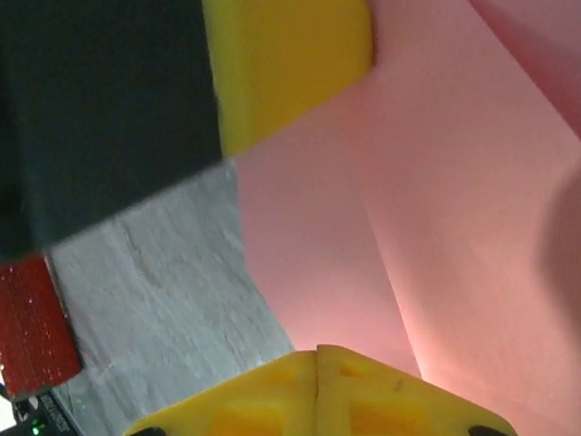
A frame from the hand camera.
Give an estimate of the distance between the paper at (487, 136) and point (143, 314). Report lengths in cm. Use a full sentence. The distance from the paper at (487, 136) to point (143, 314) is 17.5 centimeters.
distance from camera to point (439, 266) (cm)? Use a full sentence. From the viewpoint of this photo, point (439, 266) is 9.9 centimeters away.
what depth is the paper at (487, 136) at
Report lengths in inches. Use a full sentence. Looking through the camera, the paper at (487, 136) is about 3.3 inches away.
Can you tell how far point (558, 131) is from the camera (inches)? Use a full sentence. The depth of point (558, 131) is 3.0 inches.
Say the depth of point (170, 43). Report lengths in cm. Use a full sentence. Relative to the camera, point (170, 43) sits at a depth of 7.1 centimeters.
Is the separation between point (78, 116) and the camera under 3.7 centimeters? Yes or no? No.
